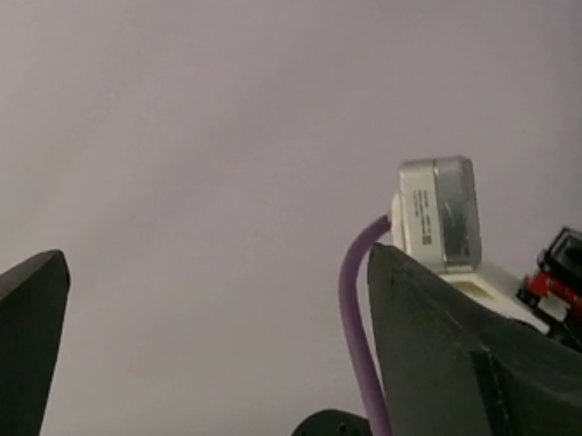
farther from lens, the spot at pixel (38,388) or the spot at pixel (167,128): The spot at pixel (167,128).
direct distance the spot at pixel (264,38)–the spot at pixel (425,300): 673 millimetres.
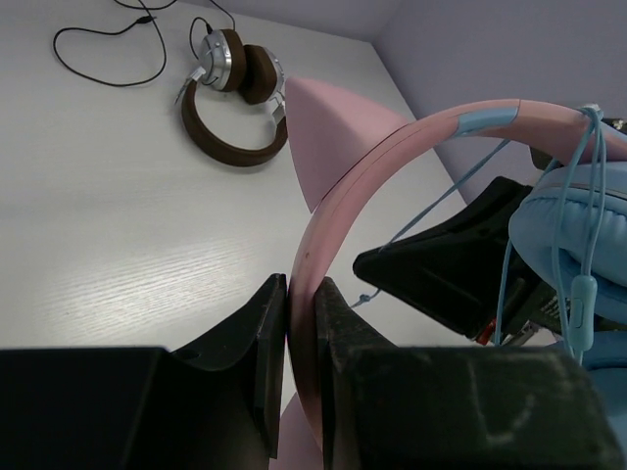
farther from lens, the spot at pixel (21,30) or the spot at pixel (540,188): The spot at pixel (21,30).
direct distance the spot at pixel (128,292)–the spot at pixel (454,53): 741 millimetres.
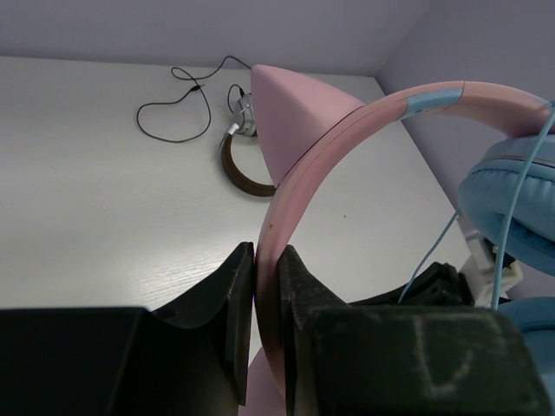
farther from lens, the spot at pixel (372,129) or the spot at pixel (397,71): The spot at pixel (397,71).
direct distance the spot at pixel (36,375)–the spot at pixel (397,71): 1005 millimetres.
